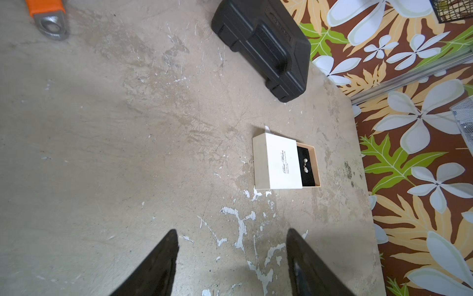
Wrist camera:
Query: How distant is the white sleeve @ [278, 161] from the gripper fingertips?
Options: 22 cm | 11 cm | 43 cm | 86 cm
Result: 22 cm
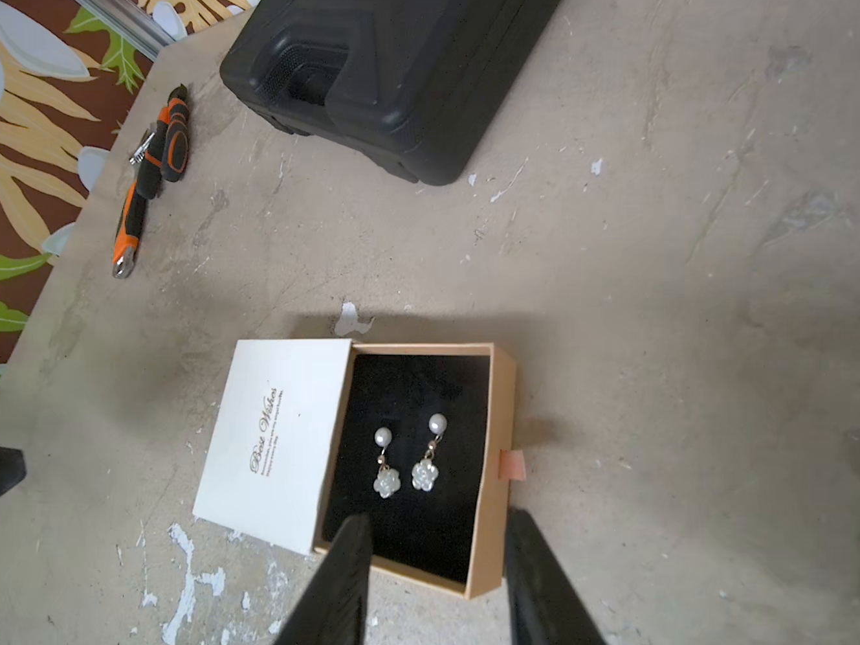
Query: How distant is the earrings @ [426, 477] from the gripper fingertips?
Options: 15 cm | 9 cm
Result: 9 cm
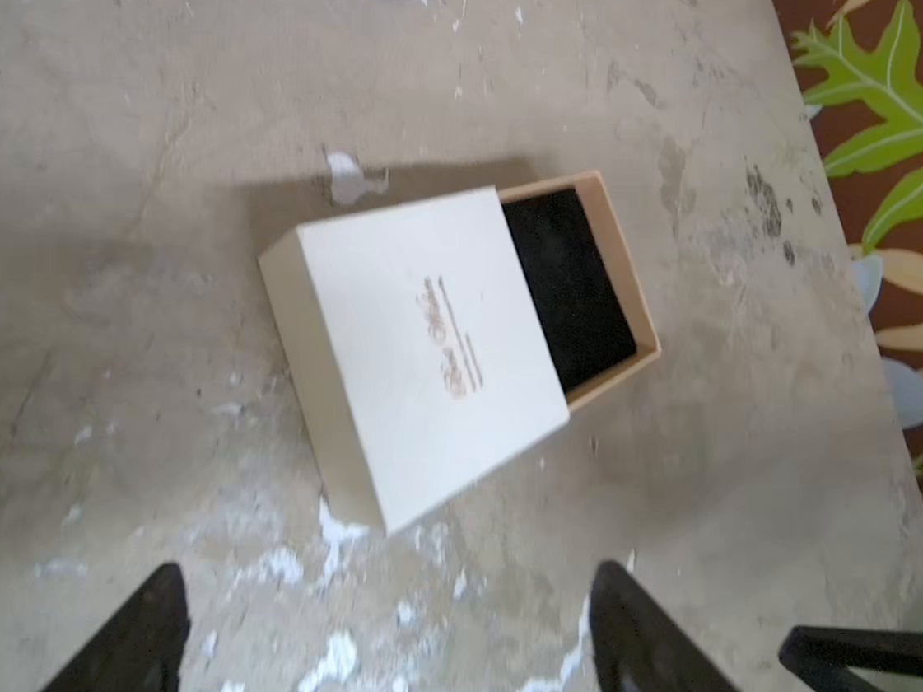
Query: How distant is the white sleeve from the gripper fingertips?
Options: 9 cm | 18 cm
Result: 9 cm
